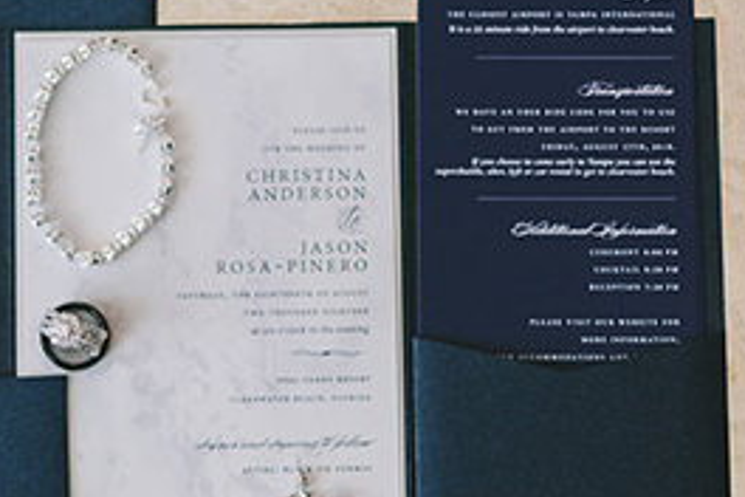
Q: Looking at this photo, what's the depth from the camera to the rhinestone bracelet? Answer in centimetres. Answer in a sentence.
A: In this image, the depth of the rhinestone bracelet is roughly 53 centimetres.
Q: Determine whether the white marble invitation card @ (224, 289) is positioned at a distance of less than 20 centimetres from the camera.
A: no
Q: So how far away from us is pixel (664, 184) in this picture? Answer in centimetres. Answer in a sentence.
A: Pixel (664, 184) sits 53 centimetres from the camera.
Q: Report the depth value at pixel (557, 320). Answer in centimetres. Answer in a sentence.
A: The scene depth at pixel (557, 320) is 52 centimetres.
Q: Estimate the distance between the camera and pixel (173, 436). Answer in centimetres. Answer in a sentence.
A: Along the camera's viewing axis, pixel (173, 436) is 52 centimetres out.
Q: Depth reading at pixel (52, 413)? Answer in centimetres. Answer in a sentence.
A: Along the camera's viewing axis, pixel (52, 413) is 52 centimetres out.
